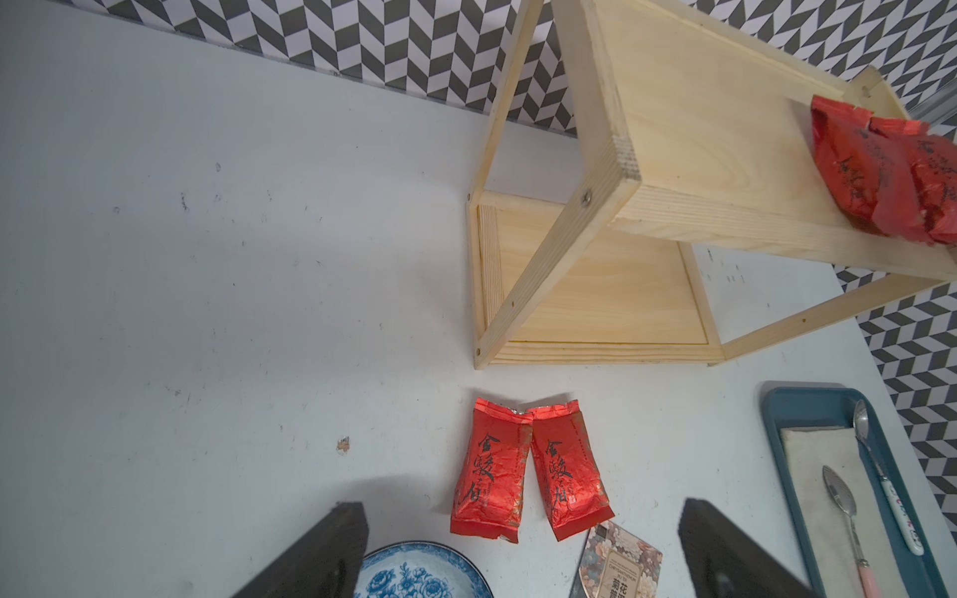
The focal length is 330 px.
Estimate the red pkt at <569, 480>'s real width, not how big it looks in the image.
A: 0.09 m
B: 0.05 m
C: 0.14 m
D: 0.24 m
B
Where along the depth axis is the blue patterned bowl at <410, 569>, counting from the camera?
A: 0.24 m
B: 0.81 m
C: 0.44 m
A
